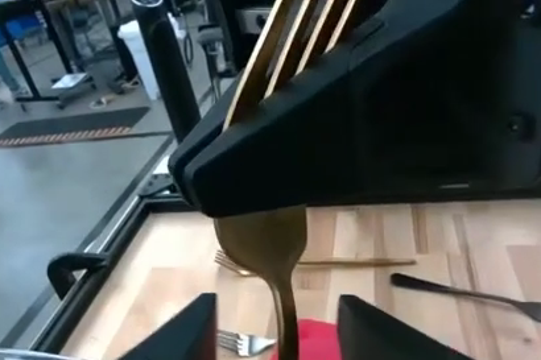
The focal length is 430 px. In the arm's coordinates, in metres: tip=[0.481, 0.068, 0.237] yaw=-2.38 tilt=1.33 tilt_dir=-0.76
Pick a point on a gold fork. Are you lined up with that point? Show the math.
Gold fork: pixel (279, 247)
Going straight down, the gripper lands at: (279, 311)
Error right in the picture ≈ 0.003 m
Error up in the picture ≈ 0.006 m
Picture right, in the arm's axes = (cos(yaw), sin(yaw)) = (cos(-2.38), sin(-2.38)) = (-0.724, -0.690)
Picture up, in the arm's axes = (-sin(yaw), cos(yaw)) = (0.690, -0.724)
Move = error right × picture right + error up × picture up = 0.003 × (-0.724, -0.690) + 0.006 × (0.690, -0.724) = (0.002, -0.006) m
Target = tip + move = (0.481, 0.068) + (0.002, -0.006) = (0.483, 0.062) m
Length of the move = √(0.002² + (-0.006)²) = 0.006 m
Lined up (within 0.02 m)? 0.006 < 0.02, so yes
